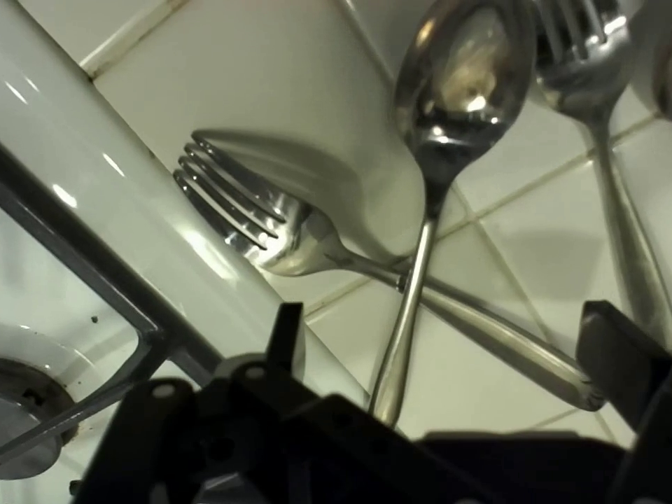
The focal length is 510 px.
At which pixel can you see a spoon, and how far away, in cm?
[440, 162], 15.7 cm

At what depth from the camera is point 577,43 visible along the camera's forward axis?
138 millimetres

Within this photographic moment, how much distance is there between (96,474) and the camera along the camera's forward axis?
0.085 m

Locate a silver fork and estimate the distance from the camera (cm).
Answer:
[301,244], 19.1 cm

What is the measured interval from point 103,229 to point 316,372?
10.8 centimetres

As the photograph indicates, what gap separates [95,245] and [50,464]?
0.476ft

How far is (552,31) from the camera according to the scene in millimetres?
138

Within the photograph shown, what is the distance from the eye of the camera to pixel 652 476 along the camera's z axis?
7.4 cm

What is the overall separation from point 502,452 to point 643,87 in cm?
13.3

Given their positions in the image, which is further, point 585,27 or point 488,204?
point 488,204

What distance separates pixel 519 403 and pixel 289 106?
16.8 cm

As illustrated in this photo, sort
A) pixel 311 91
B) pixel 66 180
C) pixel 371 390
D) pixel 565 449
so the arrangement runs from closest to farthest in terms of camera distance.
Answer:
pixel 565 449
pixel 311 91
pixel 66 180
pixel 371 390

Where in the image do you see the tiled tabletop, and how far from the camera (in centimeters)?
[458, 386], 23.1 centimeters

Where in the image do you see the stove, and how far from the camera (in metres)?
(164, 244), 0.205 metres

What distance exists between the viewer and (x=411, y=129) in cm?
15.3

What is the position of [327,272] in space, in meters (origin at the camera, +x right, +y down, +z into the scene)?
(-0.003, 0.008, 0.205)

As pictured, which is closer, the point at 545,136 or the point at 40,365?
the point at 545,136

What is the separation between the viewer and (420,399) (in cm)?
23.7

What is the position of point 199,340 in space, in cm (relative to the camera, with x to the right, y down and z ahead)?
(-6.1, 3.9, 22.9)

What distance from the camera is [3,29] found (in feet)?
0.534

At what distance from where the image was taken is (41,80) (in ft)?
0.564
